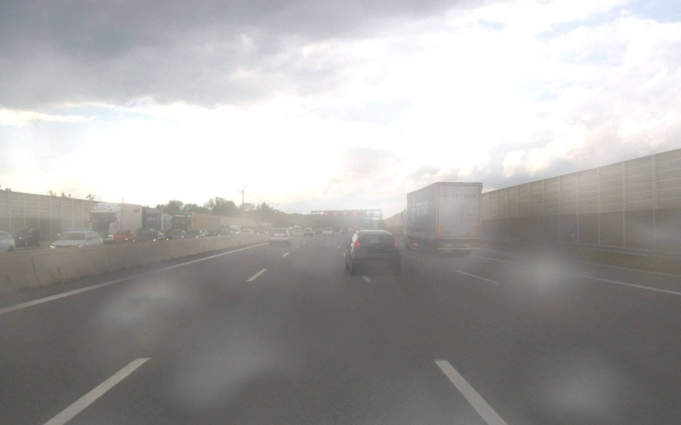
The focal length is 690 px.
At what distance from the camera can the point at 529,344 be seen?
906cm

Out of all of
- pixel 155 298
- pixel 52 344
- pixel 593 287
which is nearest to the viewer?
pixel 52 344

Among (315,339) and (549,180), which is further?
(549,180)

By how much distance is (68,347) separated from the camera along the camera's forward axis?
8.67 m

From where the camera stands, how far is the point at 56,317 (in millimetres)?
11559

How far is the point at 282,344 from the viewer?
8.97m

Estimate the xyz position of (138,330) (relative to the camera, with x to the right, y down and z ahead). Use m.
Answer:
(-3.01, 1.67, 10.16)

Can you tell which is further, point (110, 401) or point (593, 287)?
point (593, 287)

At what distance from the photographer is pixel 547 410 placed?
581 centimetres

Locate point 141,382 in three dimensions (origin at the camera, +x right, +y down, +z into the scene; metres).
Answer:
(-1.99, 1.62, 6.81)

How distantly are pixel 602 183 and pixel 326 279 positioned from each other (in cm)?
3285

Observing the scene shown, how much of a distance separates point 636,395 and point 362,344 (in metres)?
3.71

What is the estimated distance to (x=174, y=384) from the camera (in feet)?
21.9

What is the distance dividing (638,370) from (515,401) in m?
2.15

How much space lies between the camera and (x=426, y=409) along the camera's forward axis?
5816mm

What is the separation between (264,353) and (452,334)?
3073mm

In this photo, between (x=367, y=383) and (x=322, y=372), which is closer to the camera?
(x=367, y=383)

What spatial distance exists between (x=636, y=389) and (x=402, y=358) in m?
2.56

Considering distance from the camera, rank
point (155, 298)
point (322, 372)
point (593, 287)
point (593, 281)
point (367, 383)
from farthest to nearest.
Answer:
point (593, 281)
point (593, 287)
point (155, 298)
point (322, 372)
point (367, 383)

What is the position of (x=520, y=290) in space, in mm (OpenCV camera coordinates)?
(4627, 1909, 17718)

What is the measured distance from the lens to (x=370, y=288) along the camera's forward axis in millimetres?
17712

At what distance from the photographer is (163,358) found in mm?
8078

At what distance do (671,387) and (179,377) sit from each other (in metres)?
4.87
